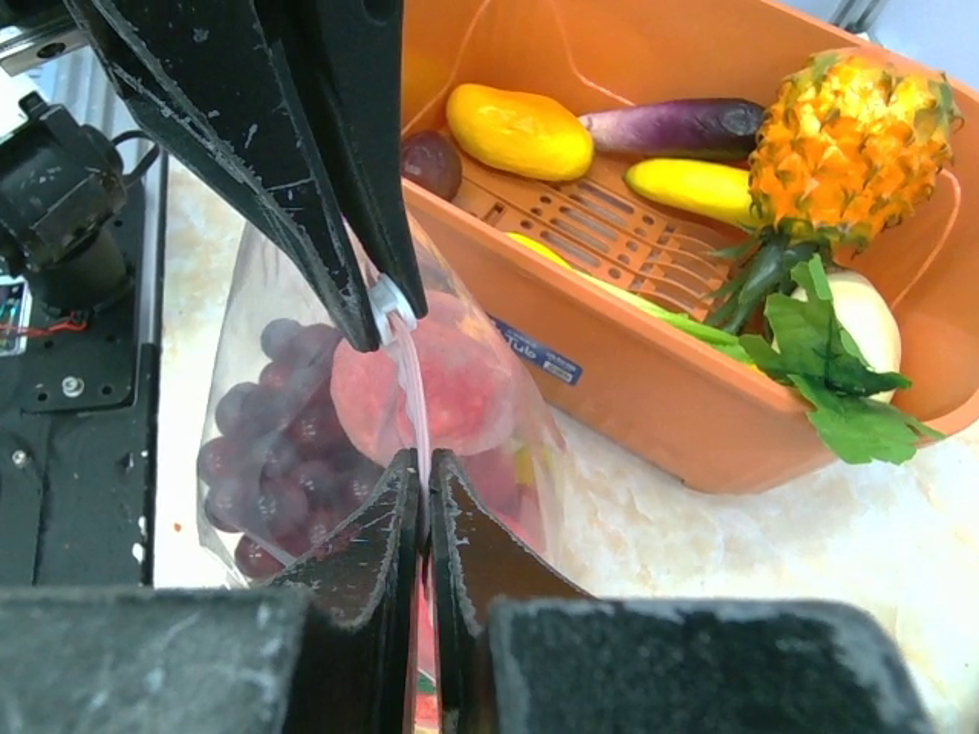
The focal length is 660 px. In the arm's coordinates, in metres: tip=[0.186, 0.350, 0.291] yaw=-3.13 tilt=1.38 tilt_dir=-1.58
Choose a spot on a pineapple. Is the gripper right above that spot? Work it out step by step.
Pineapple: at (852, 153)
Going straight down, the gripper lands at: (386, 631)
Offset right in the picture ≈ 0.232 m
Offset up in the picture ≈ 0.216 m
Picture right, in the arm's axes = (cos(yaw), sin(yaw)) = (cos(-3.13), sin(-3.13)) = (-1.000, -0.012)
Picture up, in the arm's axes = (-sin(yaw), cos(yaw)) = (0.012, -1.000)
Move = offset right × picture right + offset up × picture up = 0.232 × (-1.000, -0.012) + 0.216 × (0.012, -1.000) = (-0.229, -0.219) m
Goal = tip + move = (0.186, 0.350) + (-0.229, -0.219) = (-0.043, 0.131) m
Length of the move = √((-0.229)² + (-0.219)²) = 0.317 m
Lined up (within 0.02 m)? 0.317 ≥ 0.02, so no
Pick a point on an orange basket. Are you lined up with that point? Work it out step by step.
Orange basket: at (690, 409)
Going straight down, the gripper lands at: (386, 631)
Offset right in the picture ≈ 0.150 m
Offset up in the picture ≈ 0.095 m
Picture right, in the arm's axes = (cos(yaw), sin(yaw)) = (cos(-3.13), sin(-3.13)) = (-1.000, -0.012)
Picture up, in the arm's axes = (-sin(yaw), cos(yaw)) = (0.012, -1.000)
Move = offset right × picture right + offset up × picture up = 0.150 × (-1.000, -0.012) + 0.095 × (0.012, -1.000) = (-0.149, -0.097) m
Goal = tip + move = (0.186, 0.350) + (-0.149, -0.097) = (0.037, 0.253) m
Length of the move = √((-0.149)² + (-0.097)²) = 0.178 m
Lined up (within 0.02 m)? 0.178 ≥ 0.02, so no
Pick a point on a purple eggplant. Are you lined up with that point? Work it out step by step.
Purple eggplant: at (686, 129)
Going straight down, the gripper lands at: (386, 631)
Offset right in the picture ≈ 0.198 m
Offset up in the picture ≈ 0.328 m
Picture right, in the arm's axes = (cos(yaw), sin(yaw)) = (cos(-3.13), sin(-3.13)) = (-1.000, -0.012)
Picture up, in the arm's axes = (-sin(yaw), cos(yaw)) = (0.012, -1.000)
Move = offset right × picture right + offset up × picture up = 0.198 × (-1.000, -0.012) + 0.328 × (0.012, -1.000) = (-0.194, -0.330) m
Goal = tip + move = (0.186, 0.350) + (-0.194, -0.330) = (-0.008, 0.020) m
Length of the move = √((-0.194)² + (-0.330)²) = 0.383 m
Lined up (within 0.02 m)? 0.383 ≥ 0.02, so no
